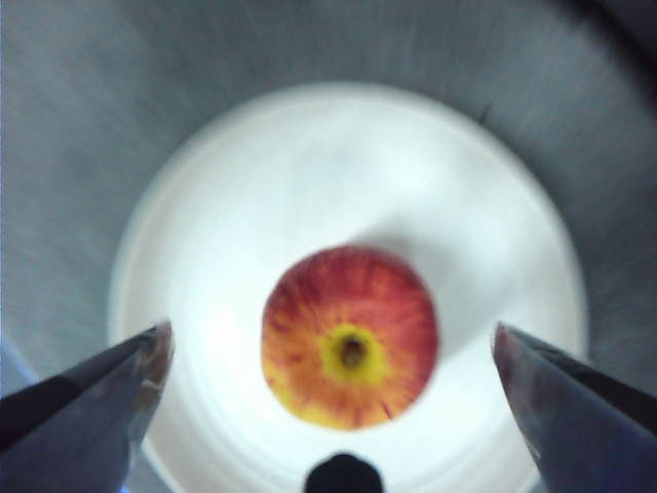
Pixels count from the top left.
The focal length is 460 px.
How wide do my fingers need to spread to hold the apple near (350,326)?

The span of the apple near (350,326) from edge to edge is 0.060 m.

